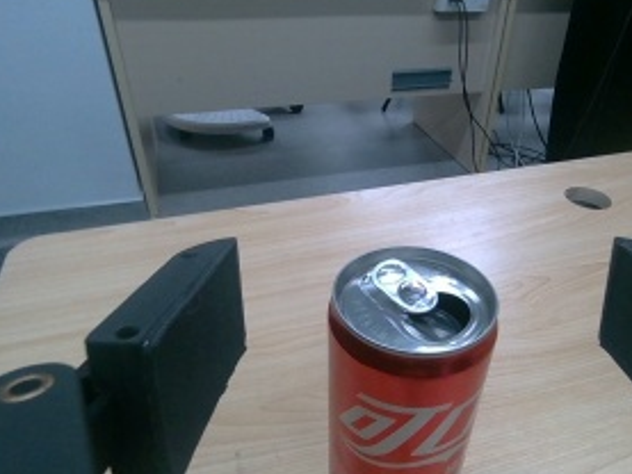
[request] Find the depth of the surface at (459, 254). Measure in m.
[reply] 0.426
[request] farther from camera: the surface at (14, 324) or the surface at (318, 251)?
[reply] surface at (318, 251)
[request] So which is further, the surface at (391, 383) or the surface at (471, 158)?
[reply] surface at (471, 158)
